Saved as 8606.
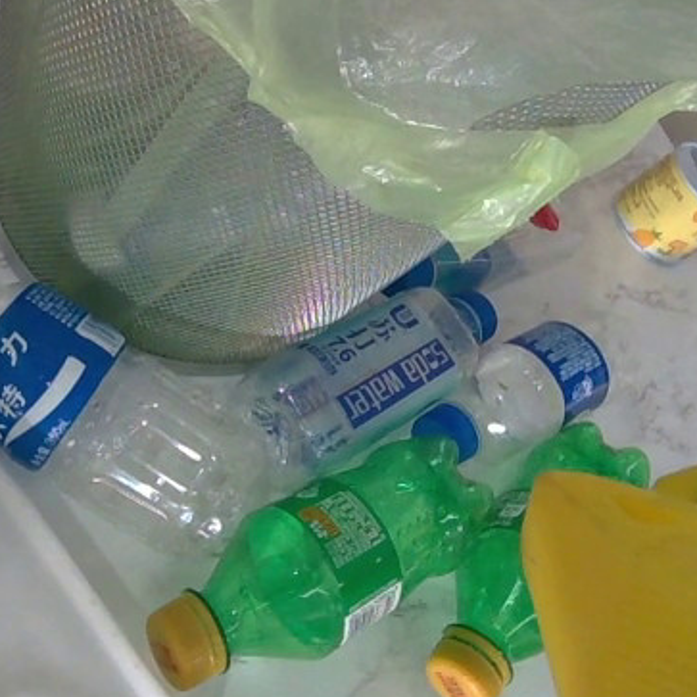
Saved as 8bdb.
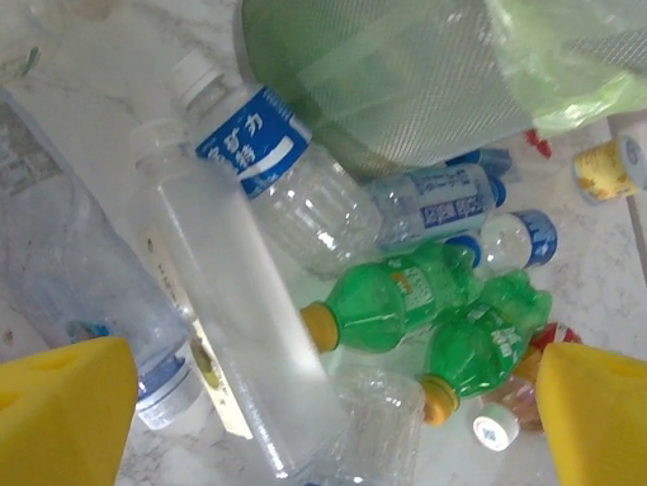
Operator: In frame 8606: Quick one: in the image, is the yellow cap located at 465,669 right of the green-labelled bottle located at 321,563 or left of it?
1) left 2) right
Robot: 2
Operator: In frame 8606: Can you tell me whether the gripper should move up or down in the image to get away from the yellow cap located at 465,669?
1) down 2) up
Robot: 2
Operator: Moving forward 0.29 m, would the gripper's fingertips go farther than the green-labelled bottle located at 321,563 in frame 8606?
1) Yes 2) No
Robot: 1
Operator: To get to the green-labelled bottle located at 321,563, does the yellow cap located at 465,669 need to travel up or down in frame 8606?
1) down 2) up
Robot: 2
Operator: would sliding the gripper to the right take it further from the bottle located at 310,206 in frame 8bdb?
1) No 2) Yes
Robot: 2
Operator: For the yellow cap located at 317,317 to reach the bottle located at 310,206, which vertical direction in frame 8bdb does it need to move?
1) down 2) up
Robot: 2
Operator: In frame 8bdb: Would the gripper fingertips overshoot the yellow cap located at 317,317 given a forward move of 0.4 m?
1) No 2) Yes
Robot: 2
